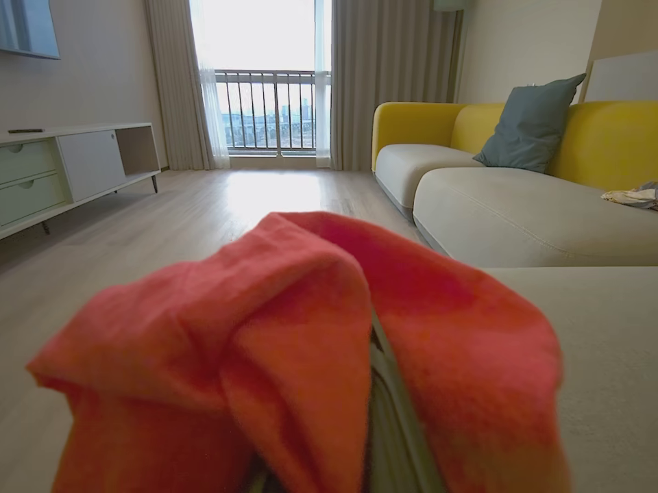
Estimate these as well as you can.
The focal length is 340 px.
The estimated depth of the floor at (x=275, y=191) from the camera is 9 ft.
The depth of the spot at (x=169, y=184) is 9 ft.
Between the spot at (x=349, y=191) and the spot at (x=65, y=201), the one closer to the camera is the spot at (x=65, y=201).
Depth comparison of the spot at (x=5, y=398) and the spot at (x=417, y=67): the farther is the spot at (x=417, y=67).
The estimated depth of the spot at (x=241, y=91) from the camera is 12 ft.
